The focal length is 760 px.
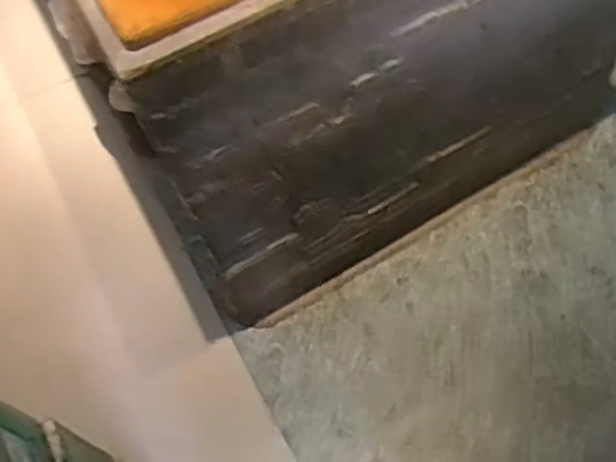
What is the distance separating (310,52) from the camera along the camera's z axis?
3.488ft

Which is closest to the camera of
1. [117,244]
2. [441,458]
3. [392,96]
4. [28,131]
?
[392,96]

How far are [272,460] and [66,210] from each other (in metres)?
0.777

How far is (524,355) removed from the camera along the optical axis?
58.23 inches

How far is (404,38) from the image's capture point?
112.5cm

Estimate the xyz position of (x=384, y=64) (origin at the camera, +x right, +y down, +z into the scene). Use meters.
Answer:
(0.118, -0.254, 1.146)

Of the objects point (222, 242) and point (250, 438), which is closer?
point (222, 242)

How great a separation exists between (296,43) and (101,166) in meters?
0.960

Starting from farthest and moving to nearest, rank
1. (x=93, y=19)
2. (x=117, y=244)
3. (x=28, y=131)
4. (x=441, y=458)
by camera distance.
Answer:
1. (x=28, y=131)
2. (x=117, y=244)
3. (x=441, y=458)
4. (x=93, y=19)

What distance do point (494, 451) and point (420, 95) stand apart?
665 mm

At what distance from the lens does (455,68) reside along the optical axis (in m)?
1.250

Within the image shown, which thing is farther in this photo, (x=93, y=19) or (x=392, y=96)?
(x=392, y=96)

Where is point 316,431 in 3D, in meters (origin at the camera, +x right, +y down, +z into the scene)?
(0.020, 0.381, 1.484)

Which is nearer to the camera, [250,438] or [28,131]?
[250,438]

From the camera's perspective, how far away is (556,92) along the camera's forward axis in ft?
4.945

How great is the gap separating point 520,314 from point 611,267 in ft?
0.719

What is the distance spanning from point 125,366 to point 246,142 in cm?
66.3

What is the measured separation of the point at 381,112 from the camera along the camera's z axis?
1.228 m

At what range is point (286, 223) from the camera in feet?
4.505

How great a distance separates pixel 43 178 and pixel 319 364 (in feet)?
2.745

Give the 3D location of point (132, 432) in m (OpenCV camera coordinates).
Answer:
(-0.331, 0.384, 1.521)

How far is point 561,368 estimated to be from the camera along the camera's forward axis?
1462 millimetres

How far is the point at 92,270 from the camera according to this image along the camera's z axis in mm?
1736
